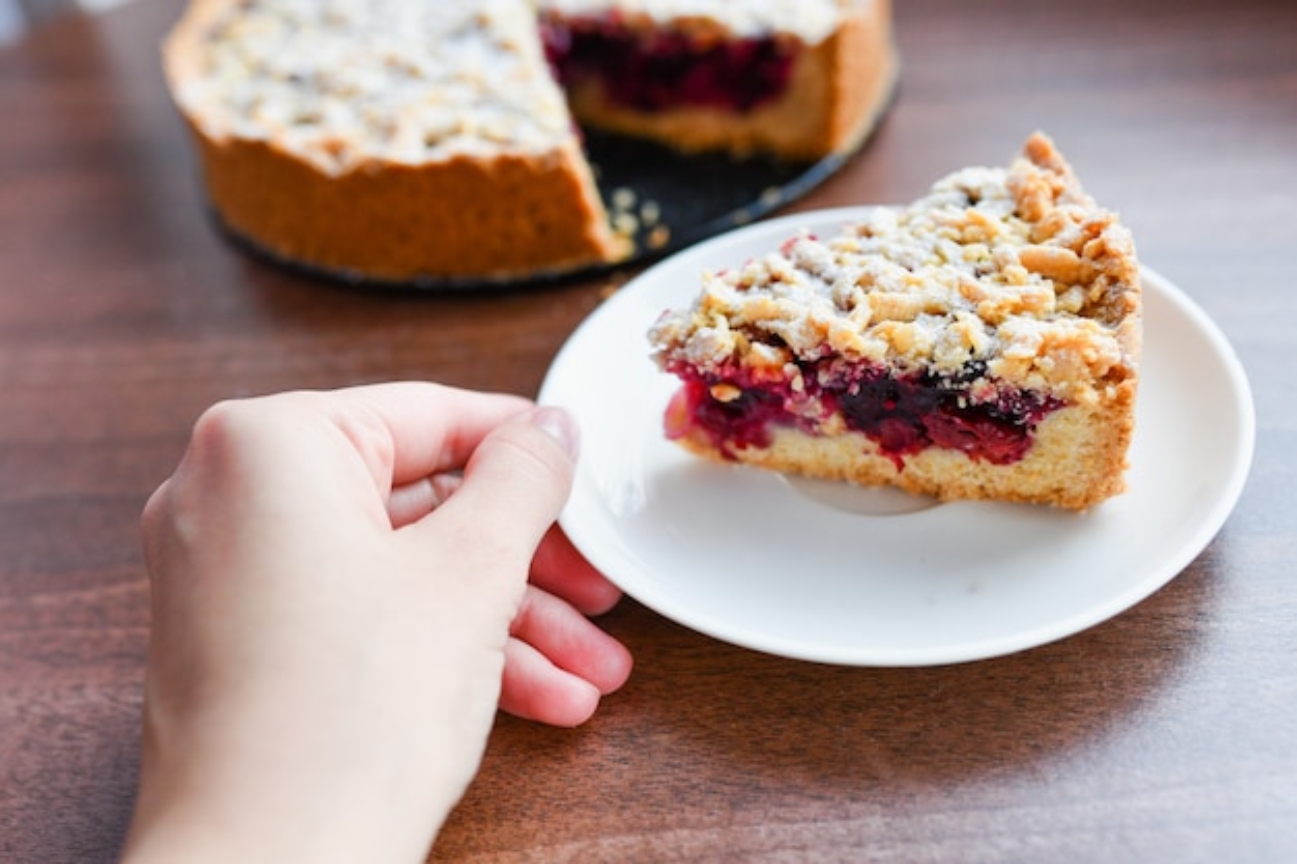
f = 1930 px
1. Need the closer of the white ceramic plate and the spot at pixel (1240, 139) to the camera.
The white ceramic plate.
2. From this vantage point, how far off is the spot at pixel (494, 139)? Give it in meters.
0.667 m.
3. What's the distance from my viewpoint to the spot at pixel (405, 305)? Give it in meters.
0.677 m.
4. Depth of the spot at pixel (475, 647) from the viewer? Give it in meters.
0.437 m.
